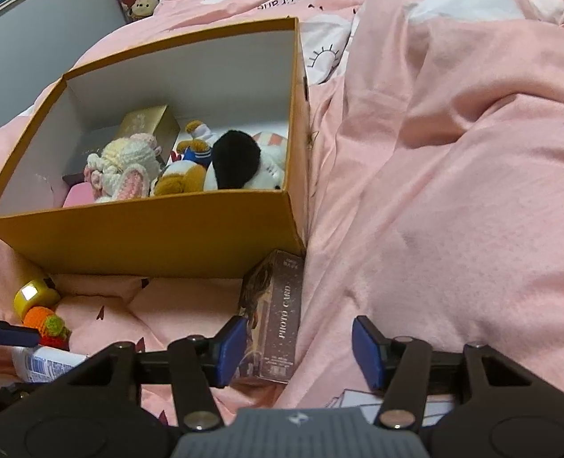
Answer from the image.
If I'm looking through this camera, how far away is the photo-card box at x=275, y=323 in millimetres?
=> 202 mm
Could you check which is nearer to the camera, the open orange box at x=151, y=230 or pixel x=451, y=284?
=> pixel x=451, y=284
Which is nearer in depth, the pink duvet at x=462, y=177 or pixel x=338, y=302?
=> the pink duvet at x=462, y=177
